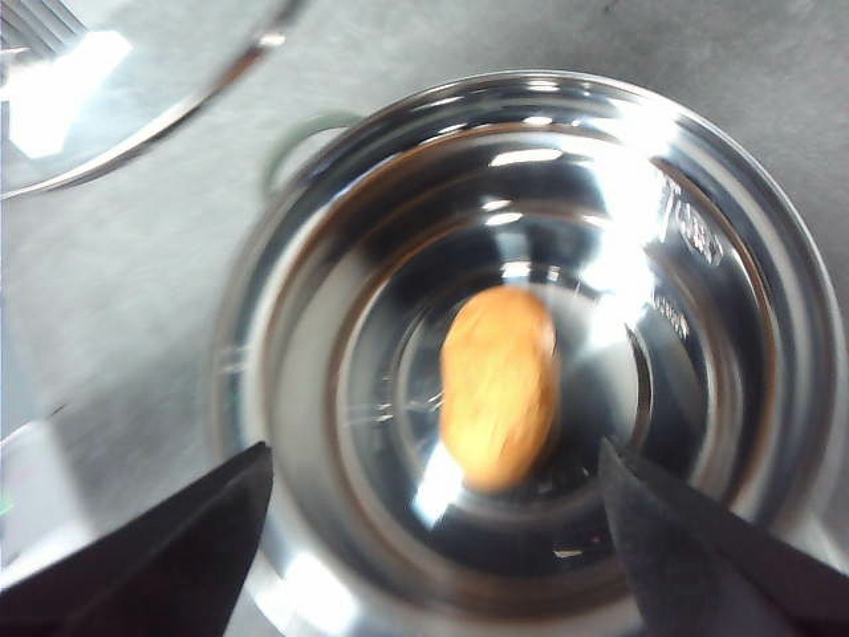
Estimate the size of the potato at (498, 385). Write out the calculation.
Physical span ~ 9.0 cm
Endpoints: (498, 287), (498, 489)
Span in the image = 489 - 287 = 202 px
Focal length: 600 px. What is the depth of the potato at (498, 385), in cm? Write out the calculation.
Depth = focal length * physical span / span in the image = 600 * 9.0 / 202 = 26.7 cm
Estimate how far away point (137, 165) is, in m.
0.492
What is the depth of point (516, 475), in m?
0.265
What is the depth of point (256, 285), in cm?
27.2
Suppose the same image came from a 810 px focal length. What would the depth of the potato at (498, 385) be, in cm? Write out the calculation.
Depth = focal length * physical span / span in the image = 810 * 9.0 / 202 = 36.1 cm
